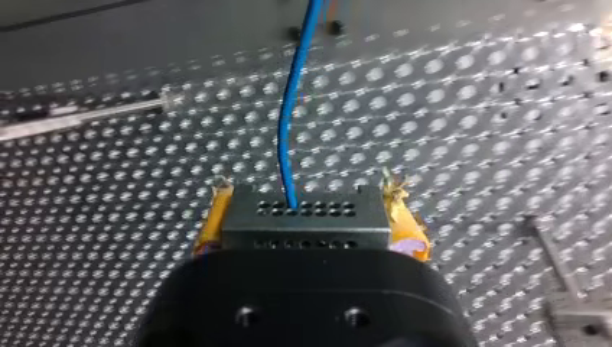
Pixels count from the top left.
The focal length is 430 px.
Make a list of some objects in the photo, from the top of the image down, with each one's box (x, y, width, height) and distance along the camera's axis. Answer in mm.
1. small black screw: [328, 20, 17, 16], 309 mm
2. small black screw: [235, 307, 25, 21], 77 mm
3. small black screw: [344, 308, 27, 20], 77 mm

